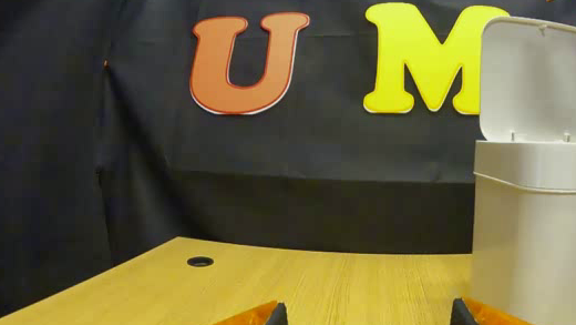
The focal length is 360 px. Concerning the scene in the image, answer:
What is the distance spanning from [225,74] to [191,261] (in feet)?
1.571

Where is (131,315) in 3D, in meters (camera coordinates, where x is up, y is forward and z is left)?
(-0.230, 0.410, 0.228)

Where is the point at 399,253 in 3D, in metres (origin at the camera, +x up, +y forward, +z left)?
(-0.228, 0.720, -0.236)

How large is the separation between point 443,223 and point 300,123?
399 millimetres

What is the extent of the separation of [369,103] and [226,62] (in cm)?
36.1

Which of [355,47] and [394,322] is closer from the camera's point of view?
[394,322]

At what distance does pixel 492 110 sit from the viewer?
0.376 meters

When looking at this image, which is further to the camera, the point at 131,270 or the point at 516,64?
the point at 131,270

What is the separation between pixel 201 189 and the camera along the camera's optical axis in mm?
815

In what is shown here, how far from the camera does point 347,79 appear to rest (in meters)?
0.751

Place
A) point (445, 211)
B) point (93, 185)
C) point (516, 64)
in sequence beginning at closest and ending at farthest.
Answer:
point (516, 64), point (445, 211), point (93, 185)

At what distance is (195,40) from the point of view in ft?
2.751

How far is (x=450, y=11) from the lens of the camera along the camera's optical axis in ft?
2.256

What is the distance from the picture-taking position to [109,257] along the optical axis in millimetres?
840

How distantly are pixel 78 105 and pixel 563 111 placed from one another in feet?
3.263

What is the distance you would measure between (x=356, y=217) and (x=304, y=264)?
181 millimetres

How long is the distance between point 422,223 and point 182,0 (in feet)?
2.887

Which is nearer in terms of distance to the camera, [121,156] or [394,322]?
[394,322]

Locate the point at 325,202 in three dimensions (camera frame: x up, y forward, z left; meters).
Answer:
(-0.098, 0.755, -0.078)

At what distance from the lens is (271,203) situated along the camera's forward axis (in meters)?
0.781

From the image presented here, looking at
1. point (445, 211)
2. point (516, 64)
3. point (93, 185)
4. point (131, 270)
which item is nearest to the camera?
point (516, 64)

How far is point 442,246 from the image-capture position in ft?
2.276

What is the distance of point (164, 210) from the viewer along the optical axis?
2.777 ft
